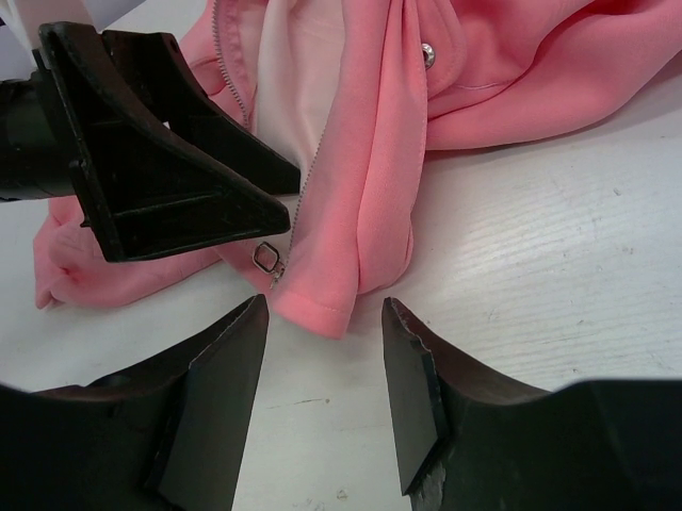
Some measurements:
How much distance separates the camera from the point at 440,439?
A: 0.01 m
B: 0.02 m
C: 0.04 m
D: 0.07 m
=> D
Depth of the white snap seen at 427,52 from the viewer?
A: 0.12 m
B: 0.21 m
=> B
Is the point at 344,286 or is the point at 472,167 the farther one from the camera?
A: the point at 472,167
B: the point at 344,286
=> A
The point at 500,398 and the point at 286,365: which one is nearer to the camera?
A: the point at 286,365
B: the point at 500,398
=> B
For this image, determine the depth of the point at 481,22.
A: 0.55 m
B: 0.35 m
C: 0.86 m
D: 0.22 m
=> D
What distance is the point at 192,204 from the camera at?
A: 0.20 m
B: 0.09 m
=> A
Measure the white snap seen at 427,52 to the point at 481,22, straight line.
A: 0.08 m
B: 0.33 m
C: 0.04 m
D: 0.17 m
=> C
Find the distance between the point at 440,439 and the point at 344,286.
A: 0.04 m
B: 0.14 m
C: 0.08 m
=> B
